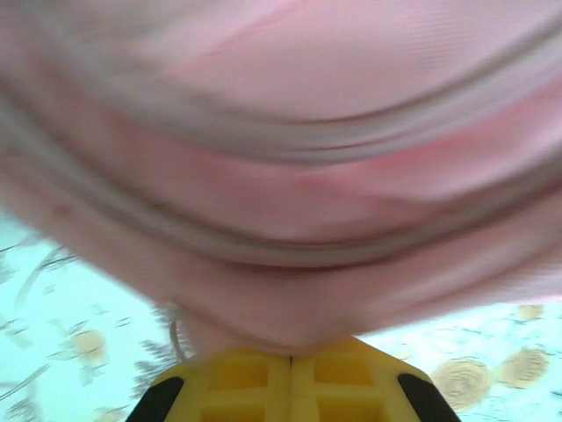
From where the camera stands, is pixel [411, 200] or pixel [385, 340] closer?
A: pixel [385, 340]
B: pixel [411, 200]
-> B
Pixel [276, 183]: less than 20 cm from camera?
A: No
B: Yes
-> B
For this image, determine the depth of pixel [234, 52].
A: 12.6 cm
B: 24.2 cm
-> A
